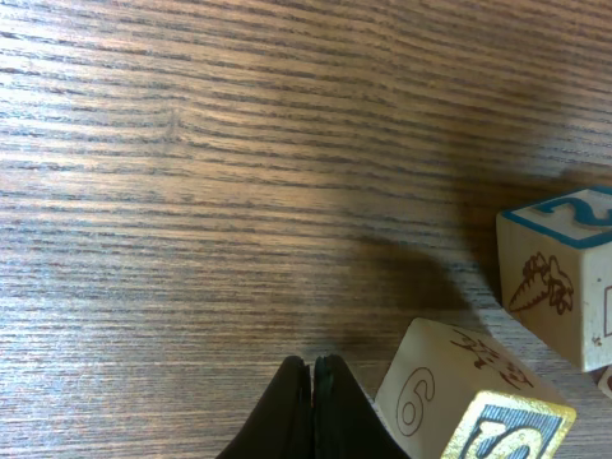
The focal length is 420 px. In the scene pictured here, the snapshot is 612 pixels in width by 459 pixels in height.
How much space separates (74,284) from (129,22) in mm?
56

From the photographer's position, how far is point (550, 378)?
128 mm

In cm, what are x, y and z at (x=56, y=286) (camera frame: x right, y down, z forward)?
(-5.5, 1.2, 9.2)

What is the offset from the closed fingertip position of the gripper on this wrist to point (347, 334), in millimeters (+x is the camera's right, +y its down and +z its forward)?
(9, -6, 14)

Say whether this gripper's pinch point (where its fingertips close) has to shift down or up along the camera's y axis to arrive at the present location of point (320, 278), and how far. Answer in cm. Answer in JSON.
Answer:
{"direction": "up", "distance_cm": 2.2}

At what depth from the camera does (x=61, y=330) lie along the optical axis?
0.095 m

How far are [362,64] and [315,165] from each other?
24mm

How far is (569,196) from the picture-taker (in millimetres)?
104

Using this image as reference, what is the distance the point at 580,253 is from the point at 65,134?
0.346ft

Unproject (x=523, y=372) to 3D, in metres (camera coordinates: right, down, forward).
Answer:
(0.052, 0.034, 0.097)

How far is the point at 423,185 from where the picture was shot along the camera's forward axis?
0.101 meters

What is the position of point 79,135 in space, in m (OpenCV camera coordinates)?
(-0.046, -0.019, 0.085)

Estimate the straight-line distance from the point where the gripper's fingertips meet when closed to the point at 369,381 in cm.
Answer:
2.7

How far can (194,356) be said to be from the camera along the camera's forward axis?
0.103 metres

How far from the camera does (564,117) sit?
0.102 m

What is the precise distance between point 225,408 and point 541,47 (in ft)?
0.392

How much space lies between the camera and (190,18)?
0.082 metres

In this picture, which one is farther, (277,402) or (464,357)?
(464,357)

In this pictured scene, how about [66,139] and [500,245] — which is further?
[500,245]

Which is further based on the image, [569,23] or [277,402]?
[569,23]

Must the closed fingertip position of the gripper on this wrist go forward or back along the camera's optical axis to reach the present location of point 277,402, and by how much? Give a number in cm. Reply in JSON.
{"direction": "back", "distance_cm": 2.5}

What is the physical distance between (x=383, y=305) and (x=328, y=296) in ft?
0.050

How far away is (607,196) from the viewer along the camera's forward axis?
97mm

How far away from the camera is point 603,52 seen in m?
0.100

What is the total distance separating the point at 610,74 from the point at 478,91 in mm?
37
